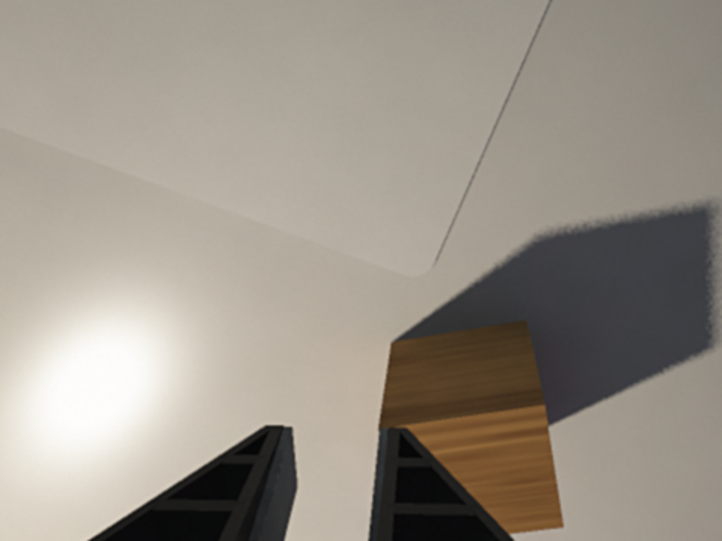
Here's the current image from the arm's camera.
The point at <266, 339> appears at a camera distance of 10.8 in.
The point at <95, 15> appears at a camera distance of 8.9 in.
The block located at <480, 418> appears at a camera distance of 8.3 in.
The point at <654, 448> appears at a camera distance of 10.9 in.
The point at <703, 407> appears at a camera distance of 10.4 in.
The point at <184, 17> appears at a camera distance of 8.8 in.
